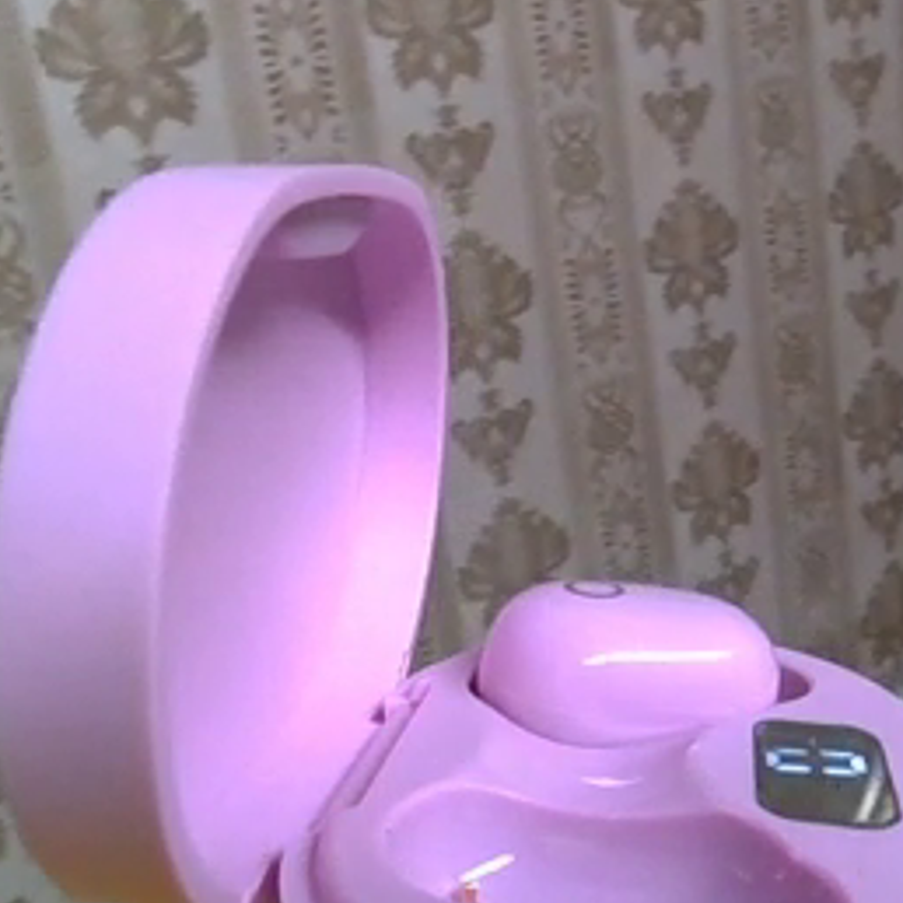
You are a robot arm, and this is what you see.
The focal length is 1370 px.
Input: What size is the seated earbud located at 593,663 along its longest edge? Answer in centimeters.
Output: 2.0 cm.
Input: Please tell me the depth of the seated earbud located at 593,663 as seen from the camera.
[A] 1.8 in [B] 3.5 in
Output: B
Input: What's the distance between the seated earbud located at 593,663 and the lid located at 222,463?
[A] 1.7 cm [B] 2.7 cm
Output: B
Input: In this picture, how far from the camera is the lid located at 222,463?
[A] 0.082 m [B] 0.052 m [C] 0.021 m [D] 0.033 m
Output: A
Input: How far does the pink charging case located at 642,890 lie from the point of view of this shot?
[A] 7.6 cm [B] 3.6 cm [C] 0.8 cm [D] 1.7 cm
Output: A
